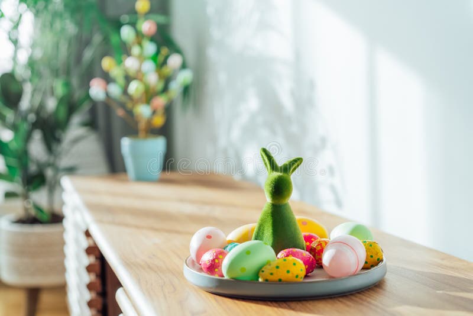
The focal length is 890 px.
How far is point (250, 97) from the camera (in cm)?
189.6
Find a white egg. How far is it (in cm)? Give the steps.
Position in the image: (206, 242)
Edges: (190, 252), (222, 231)
Apparent size = sqrt((222 - 190)**2 + (252 - 231)**2) = 38 px
Physical size ~ 4.4 cm
Distance = focal length * physical size / apparent size = 890 * 4.4 / 38 = 103.1 cm
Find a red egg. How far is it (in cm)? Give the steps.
Position in the image: (300, 257)
Edges: (281, 250), (315, 265)
Apparent size = sqrt((315 - 281)**2 + (265 - 250)**2) = 37 px
Physical size ~ 4.0 cm
Distance = focal length * physical size / apparent size = 890 * 4.0 / 37 = 96.2 cm
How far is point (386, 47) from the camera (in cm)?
131.7
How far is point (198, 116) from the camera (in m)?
2.293
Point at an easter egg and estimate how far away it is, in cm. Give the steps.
Position in the image: (248, 260)
Edges: (223, 272), (272, 248)
Apparent size = sqrt((272 - 223)**2 + (272 - 248)**2) = 55 px
Physical size ~ 5.8 cm
Distance = focal length * physical size / apparent size = 890 * 5.8 / 55 = 93.9 cm
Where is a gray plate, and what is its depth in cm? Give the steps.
Position in the image: (285, 289)
Edges: (187, 280), (384, 274)
Apparent size = sqrt((384 - 187)**2 + (280 - 274)**2) = 197 px
Physical size ~ 21.0 cm
Distance = focal length * physical size / apparent size = 890 * 21.0 / 197 = 94.9 cm
